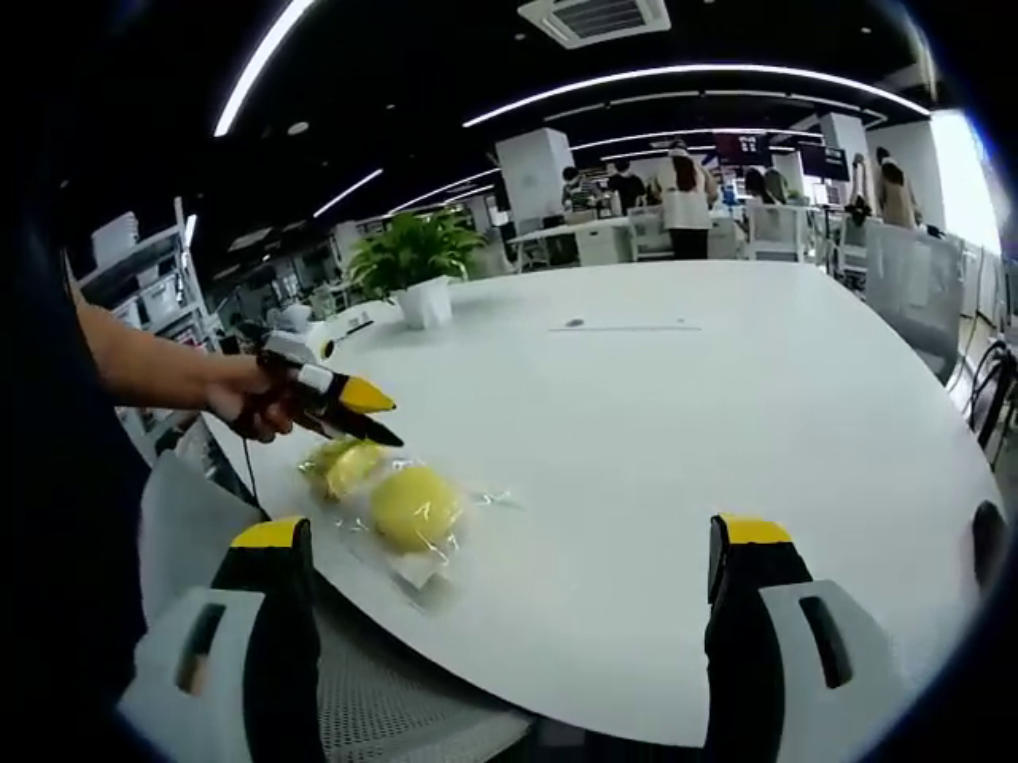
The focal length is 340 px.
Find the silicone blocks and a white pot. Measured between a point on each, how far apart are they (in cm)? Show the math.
Silicone blocks: pixel (398, 499), depth ≈ 27.1 cm
White pot: pixel (425, 302), depth ≈ 87.3 cm
Difference in the image plane ≈ 33.4 cm
Depth difference = 87.3 - 27.1 = 60.2 cm
Straight-line distance = sqrt(difference in the image plane^2 + depth difference^2) = sqrt(33.4^2 + 60.2^2) = 68.8 cm
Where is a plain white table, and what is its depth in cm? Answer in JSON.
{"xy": [714, 414], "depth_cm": 31.9}
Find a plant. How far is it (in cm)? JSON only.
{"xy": [411, 245], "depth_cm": 78.9}
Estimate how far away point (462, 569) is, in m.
0.236
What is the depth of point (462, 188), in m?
5.552
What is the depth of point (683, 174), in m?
1.971
